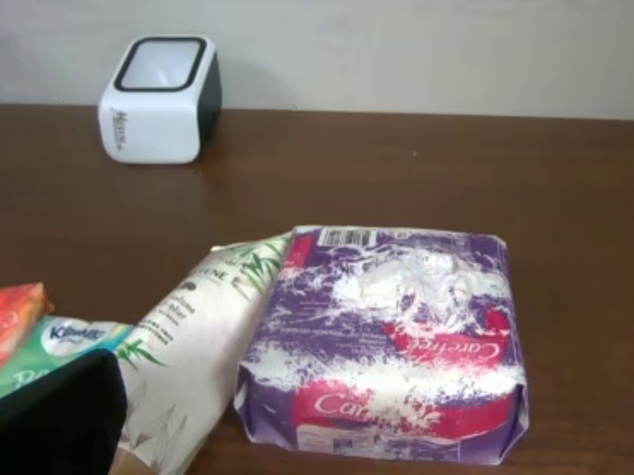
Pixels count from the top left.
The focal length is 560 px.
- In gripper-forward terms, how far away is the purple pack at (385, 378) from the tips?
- 11.0 cm
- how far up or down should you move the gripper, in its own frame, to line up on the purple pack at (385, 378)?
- 10.7 cm down
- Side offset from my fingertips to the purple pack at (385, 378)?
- 0.6 cm to the left
